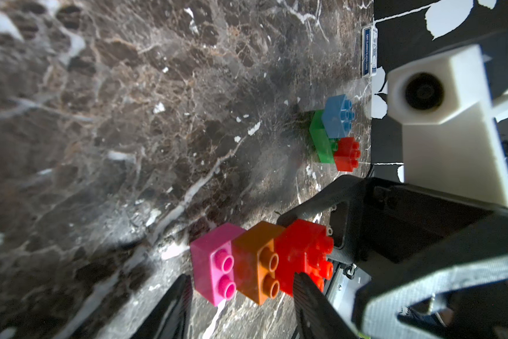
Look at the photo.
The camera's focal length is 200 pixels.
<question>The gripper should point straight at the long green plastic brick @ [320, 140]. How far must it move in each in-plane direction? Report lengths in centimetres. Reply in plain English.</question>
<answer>That's 10 cm to the right and 1 cm up.</answer>
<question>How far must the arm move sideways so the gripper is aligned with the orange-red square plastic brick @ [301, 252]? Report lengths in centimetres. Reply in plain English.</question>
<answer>3 cm to the right, roughly.</answer>
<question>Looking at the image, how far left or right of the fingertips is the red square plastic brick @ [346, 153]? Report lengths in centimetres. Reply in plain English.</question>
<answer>About 14 cm to the right.</answer>
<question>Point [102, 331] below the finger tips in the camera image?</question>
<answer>Yes.</answer>
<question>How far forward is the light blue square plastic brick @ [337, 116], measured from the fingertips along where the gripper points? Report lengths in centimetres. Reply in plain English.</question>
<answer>I'd say 15 cm.</answer>
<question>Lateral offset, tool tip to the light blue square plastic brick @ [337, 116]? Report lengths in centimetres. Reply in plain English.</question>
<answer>10 cm to the right.</answer>
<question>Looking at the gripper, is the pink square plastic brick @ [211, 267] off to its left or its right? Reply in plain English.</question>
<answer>The answer is left.</answer>
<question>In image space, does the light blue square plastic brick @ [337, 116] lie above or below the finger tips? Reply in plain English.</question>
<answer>The light blue square plastic brick @ [337, 116] appears above the finger tips in the image.</answer>
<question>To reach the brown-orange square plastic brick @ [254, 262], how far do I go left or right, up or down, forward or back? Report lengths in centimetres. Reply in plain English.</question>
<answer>Go 1 cm to the right, 0 cm up and 1 cm forward.</answer>
